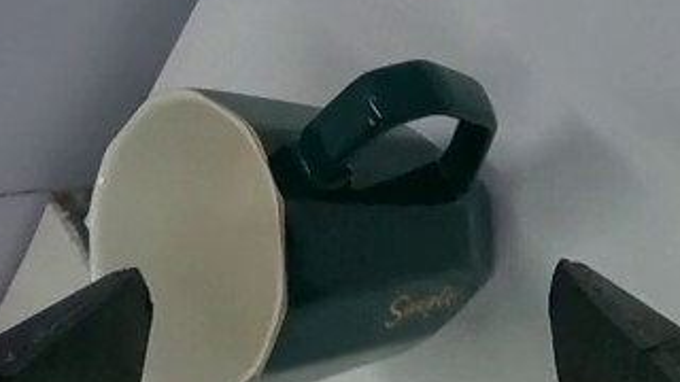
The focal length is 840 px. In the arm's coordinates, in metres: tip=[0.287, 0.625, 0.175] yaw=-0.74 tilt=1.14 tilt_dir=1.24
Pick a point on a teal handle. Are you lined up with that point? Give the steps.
Teal handle: at (389, 96)
Going straight down, the gripper lands at: (652, 276)
Error right in the image ≈ -0.019 m
Error up in the image ≈ 0.041 m
Image right, in the arm's axes = (cos(yaw), sin(yaw)) = (cos(-0.74), sin(-0.74)) = (0.738, -0.674)
Image up, in the arm's axes = (-sin(yaw), cos(yaw)) = (0.674, 0.738)
Move = error right * image right + error up * image up = -0.019 * (0.738, -0.674) + 0.041 * (0.674, 0.738) = (0.014, 0.043) m
Target = tip + move = (0.287, 0.625) + (0.014, 0.043) = (0.301, 0.668) m
Length of the move = sqrt(0.014^2 + 0.043^2) = 0.045 m
Lined up (within 0.02 m)? 0.045 >= 0.02, so no
